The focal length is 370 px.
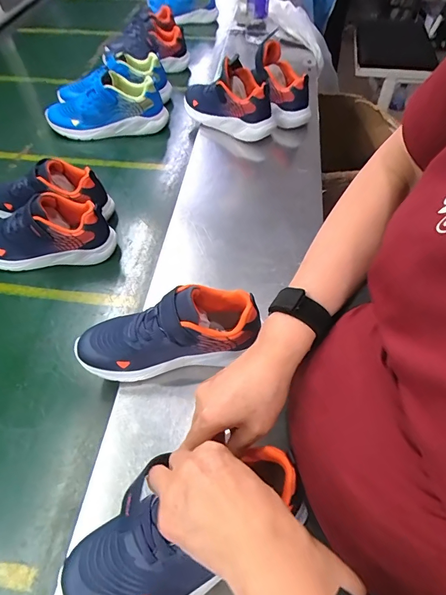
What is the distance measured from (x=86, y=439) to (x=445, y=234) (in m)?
0.446

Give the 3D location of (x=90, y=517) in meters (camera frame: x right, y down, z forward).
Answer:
(-0.141, 0.234, 0.399)

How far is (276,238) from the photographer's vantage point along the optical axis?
0.634 m

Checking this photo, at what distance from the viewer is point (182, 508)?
248 millimetres

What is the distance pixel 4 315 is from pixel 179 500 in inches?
18.46

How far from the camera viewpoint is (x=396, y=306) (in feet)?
0.754

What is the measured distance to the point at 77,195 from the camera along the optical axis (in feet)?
2.087

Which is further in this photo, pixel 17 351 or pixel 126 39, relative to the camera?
pixel 126 39

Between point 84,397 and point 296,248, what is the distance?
1.273 ft

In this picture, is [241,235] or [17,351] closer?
[17,351]

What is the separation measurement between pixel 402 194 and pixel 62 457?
1.524 ft

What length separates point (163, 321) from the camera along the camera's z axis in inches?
16.84

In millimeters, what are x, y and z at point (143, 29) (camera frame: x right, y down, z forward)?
(-217, -732, 1023)

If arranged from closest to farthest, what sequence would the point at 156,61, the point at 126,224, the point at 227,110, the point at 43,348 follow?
the point at 43,348 < the point at 126,224 < the point at 227,110 < the point at 156,61

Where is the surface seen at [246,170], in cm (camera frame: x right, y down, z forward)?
(5.3, -28.2, 82.9)

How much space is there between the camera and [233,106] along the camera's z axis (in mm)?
754

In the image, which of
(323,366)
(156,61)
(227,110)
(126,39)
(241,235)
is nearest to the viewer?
(323,366)

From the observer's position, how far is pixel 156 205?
754 millimetres

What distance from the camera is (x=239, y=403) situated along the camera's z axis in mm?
310

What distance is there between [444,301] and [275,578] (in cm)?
17.6

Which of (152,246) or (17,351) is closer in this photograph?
(17,351)

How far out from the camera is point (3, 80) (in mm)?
1092

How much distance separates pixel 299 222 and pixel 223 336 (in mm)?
312
